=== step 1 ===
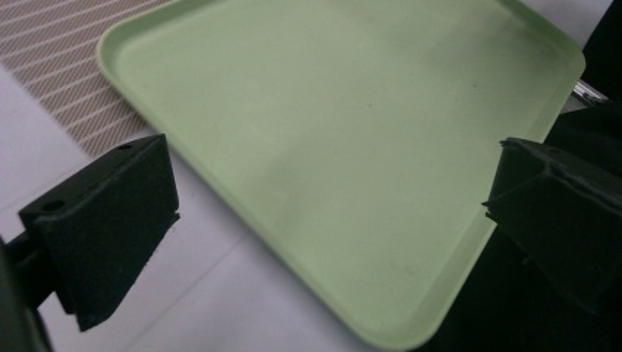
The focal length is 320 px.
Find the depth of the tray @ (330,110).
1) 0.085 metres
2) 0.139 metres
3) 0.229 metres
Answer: 3
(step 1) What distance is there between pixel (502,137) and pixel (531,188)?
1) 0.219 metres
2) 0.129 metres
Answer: 1
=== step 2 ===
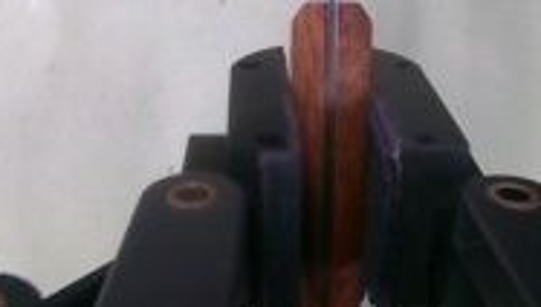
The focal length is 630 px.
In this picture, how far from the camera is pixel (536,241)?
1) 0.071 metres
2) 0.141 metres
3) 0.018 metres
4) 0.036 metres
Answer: 1
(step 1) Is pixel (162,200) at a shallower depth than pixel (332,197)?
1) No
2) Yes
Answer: 2
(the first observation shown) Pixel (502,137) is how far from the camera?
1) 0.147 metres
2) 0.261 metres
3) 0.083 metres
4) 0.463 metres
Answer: 2
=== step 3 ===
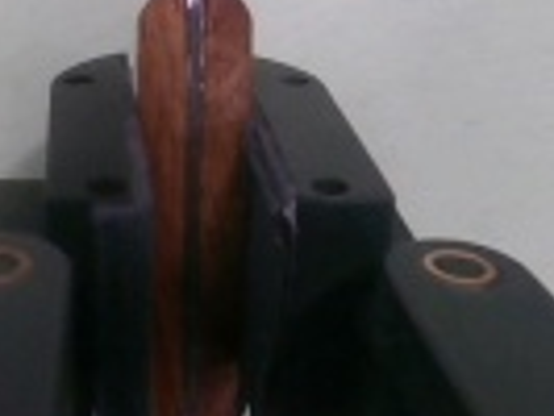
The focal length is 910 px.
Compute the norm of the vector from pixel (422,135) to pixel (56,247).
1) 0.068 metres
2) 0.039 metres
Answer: 1
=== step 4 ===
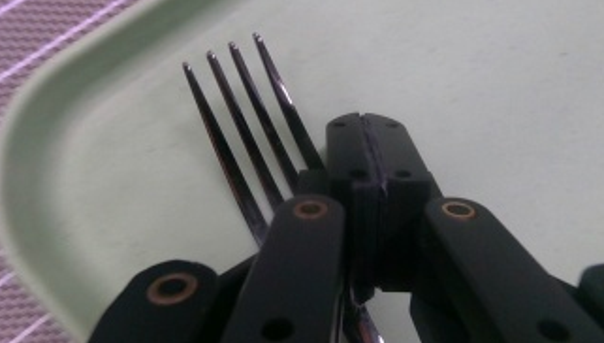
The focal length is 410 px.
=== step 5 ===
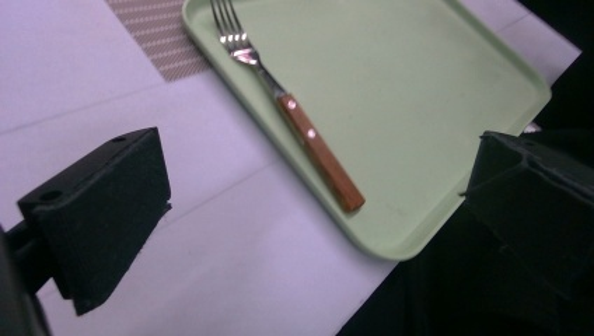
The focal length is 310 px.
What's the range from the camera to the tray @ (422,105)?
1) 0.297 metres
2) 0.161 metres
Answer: 1
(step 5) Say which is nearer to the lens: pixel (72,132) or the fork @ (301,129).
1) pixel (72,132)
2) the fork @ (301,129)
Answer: 1
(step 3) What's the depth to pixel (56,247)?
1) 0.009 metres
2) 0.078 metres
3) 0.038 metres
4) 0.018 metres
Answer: 2
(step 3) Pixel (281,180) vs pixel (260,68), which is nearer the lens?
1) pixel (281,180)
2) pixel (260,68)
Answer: 1
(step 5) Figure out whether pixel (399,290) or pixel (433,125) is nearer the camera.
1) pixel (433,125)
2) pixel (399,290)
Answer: 2
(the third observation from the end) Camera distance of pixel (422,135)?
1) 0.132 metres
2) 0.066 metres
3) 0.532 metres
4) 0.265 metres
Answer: 1
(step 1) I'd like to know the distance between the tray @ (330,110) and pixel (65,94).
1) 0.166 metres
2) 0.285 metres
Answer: 1
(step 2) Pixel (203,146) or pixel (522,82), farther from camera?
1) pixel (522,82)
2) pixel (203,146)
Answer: 1
